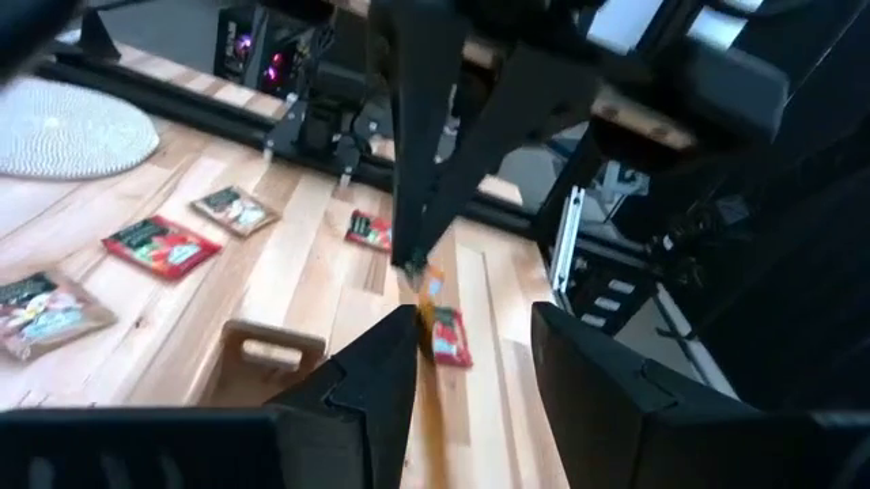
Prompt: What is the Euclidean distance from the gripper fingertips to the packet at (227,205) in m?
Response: That's about 0.450 metres.

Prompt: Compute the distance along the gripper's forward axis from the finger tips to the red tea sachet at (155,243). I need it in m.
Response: I'd say 0.283 metres.

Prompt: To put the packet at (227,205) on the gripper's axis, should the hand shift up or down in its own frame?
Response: For pointing at the packet at (227,205), the required vertical shift in the tool frame is down.

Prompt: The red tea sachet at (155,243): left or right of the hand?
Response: The answer is left.

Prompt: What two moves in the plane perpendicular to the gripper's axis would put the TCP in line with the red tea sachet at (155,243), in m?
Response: It's 0.271 metres to the left and 0.078 metres down in the gripper's frame.

